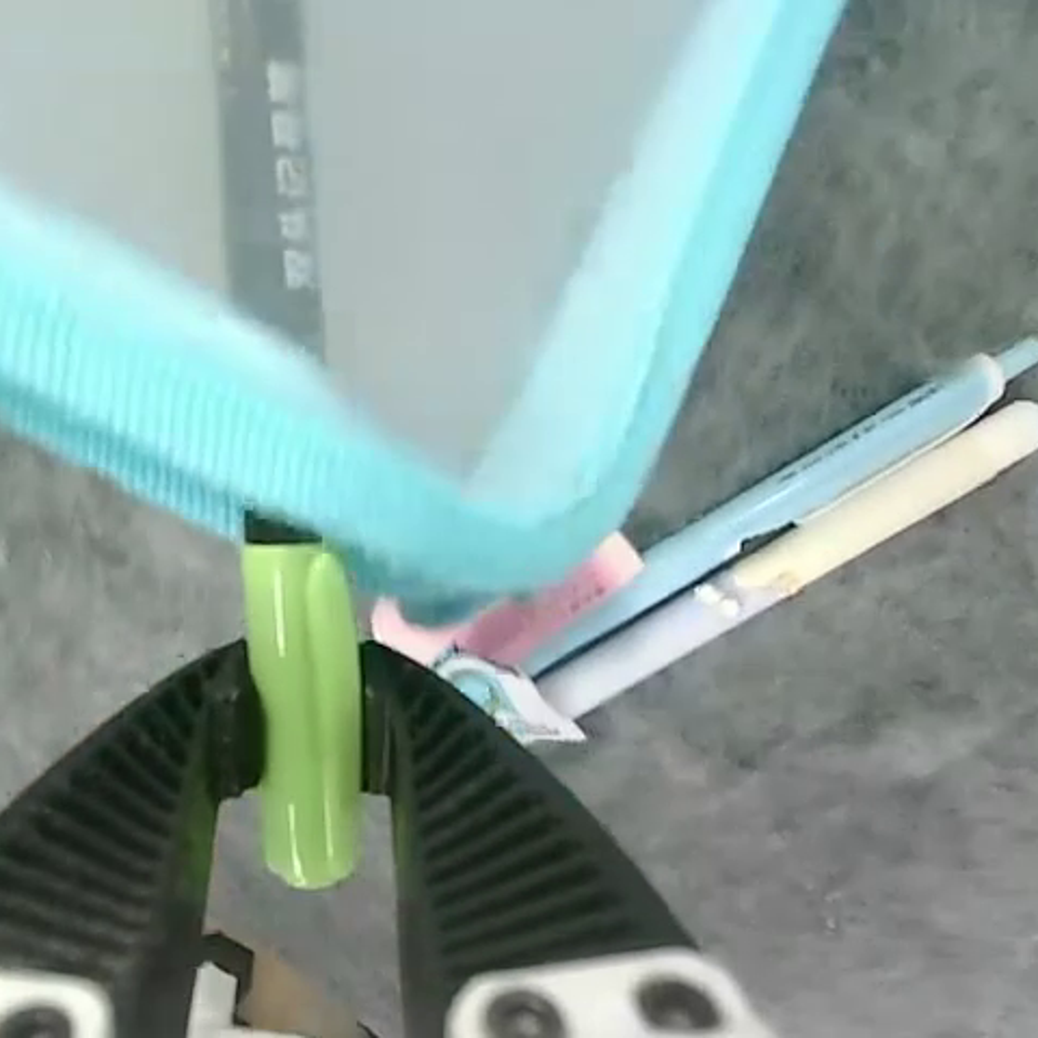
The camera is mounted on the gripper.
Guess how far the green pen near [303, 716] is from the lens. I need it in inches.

Somewhere near 4.8 inches.

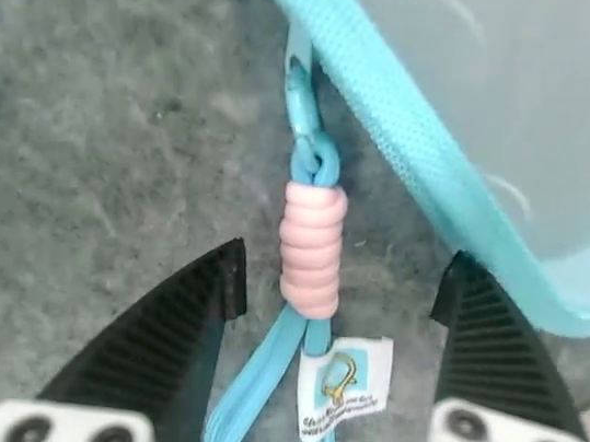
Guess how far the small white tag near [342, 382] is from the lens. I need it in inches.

Somewhere near 5.9 inches.

